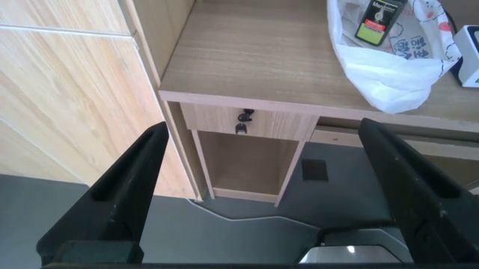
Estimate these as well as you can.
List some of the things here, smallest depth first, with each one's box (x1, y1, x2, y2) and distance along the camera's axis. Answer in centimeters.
- white plastic bag: [328, 0, 461, 114]; 41.3 cm
- wooden cabinet: [159, 0, 479, 205]; 48.1 cm
- wooden cabinet: [0, 0, 201, 199]; 48.4 cm
- wooden drawer cabinet: [181, 103, 318, 140]; 54.0 cm

